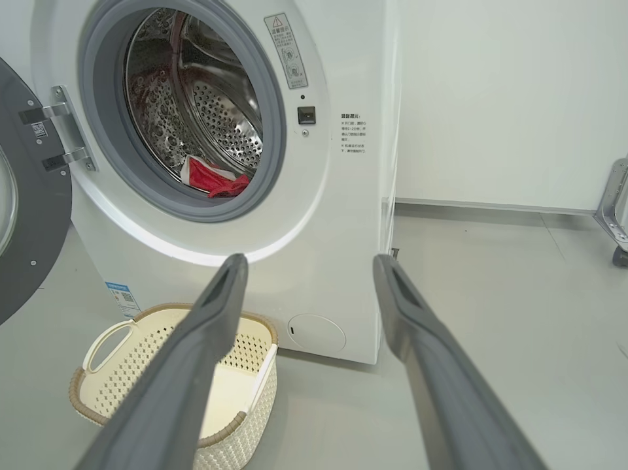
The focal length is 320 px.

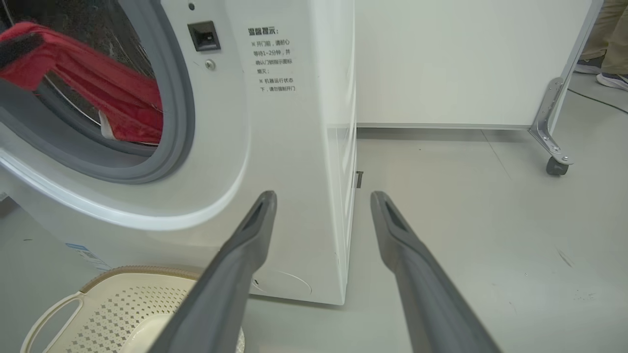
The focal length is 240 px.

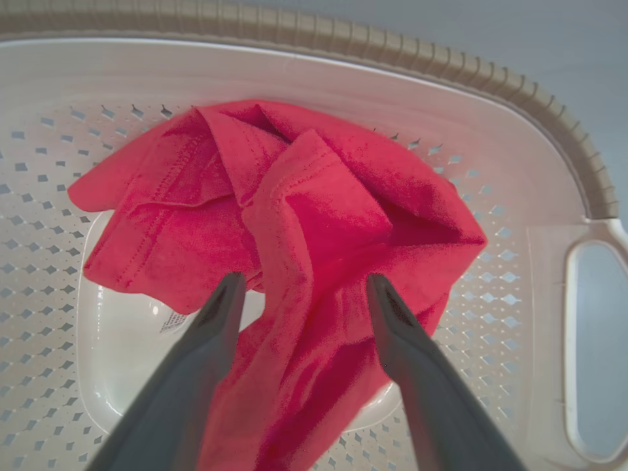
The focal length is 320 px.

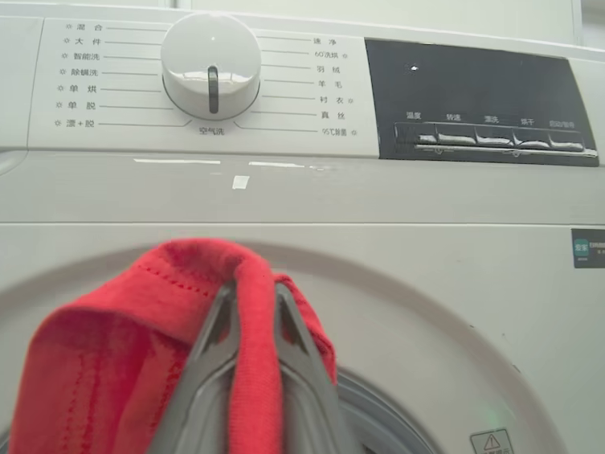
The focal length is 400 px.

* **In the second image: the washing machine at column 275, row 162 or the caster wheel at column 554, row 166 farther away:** The caster wheel.
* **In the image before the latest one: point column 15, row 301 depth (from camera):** 17.5 cm.
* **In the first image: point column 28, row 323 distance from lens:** 72.0 cm.
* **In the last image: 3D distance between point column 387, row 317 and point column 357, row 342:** 2.1 cm.
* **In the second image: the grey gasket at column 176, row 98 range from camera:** 21.4 cm.
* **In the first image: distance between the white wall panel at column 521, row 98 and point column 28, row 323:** 130.3 cm.
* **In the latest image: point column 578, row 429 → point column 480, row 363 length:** 6.6 cm.
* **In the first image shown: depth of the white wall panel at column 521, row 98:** 78.4 cm.
